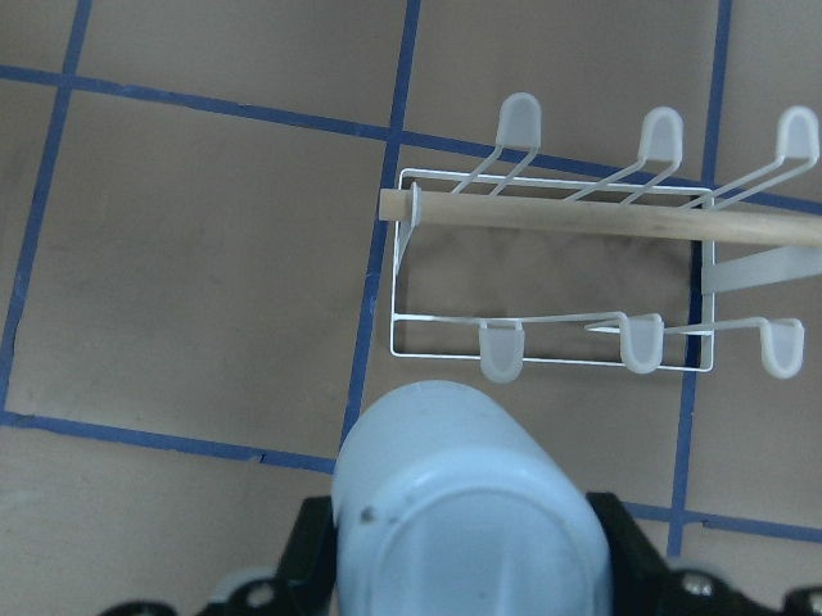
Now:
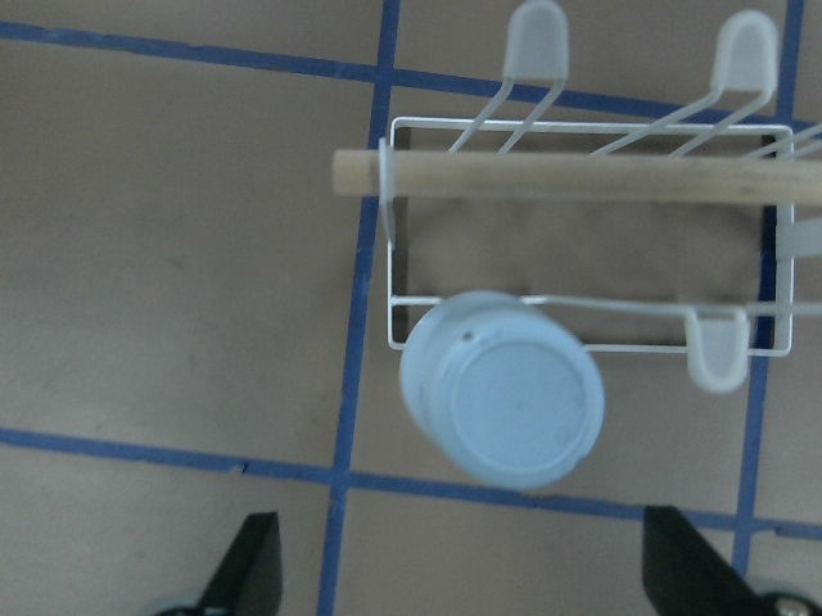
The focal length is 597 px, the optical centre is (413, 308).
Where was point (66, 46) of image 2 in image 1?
[132, 101]
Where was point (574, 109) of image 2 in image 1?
[545, 169]
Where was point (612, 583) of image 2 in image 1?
hidden
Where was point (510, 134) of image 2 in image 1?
[495, 186]
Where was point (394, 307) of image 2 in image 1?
[396, 323]
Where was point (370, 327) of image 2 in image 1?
[374, 340]
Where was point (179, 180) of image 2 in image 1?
[220, 213]
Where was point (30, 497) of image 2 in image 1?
[71, 479]
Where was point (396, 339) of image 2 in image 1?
[396, 350]
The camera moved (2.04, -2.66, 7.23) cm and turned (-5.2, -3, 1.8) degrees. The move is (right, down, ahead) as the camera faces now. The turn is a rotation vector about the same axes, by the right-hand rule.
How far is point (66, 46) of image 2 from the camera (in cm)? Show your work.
Same point in image 1: (132, 101)
Lens distortion: small
With the camera's turn undone = (132, 101) rotated by (5.2, 3, -1.8) degrees = (153, 53)
Shift in x = 153 - 66 = 87 px
Pixels from centre = 153 - 413 = -260 px
Depth = (focal length * move right - pixels from centre * move ahead) / shift = (597 * 2.04 - (-260) * 7.23) / 87 = (1217.88 - (-1879.8)) / 87 = 3097.68 / 87 = 35.6 cm
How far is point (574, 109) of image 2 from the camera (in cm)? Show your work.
Same point in image 1: (545, 169)
Lens distortion: small
With the camera's turn undone = (545, 169) rotated by (5.2, 3, -1.8) degrees = (577, 103)
Shift in y = 103 - 109 = -6 px, too small to triangulate
Estimated depth ~ 34.9 cm
